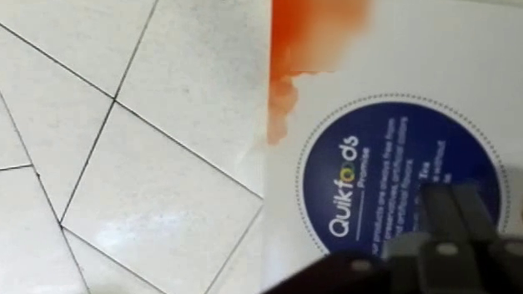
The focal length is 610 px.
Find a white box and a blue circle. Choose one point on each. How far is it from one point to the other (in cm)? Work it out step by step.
White box: at (432, 42), depth ≈ 17.6 cm
Blue circle: at (395, 146), depth ≈ 19.1 cm
Difference in the image plane ≈ 3.1 cm
Depth difference = 19.1 − 17.6 = 1.5 cm
Distance = √(difference in the image plane² + depth difference²) = √(3.1² + 1.5²) = 3.4 cm
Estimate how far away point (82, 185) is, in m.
0.398
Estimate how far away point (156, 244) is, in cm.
40.4
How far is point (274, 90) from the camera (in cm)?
19.7
